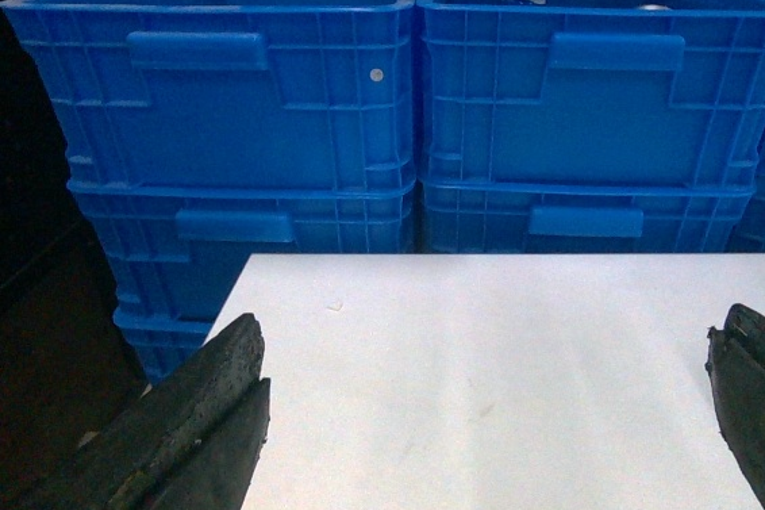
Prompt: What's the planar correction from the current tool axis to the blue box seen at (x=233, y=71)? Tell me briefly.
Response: Shift 6.6 inches left and 2.0 inches down.

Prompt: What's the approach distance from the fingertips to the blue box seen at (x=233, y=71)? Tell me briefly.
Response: About 13.6 inches along the axis.

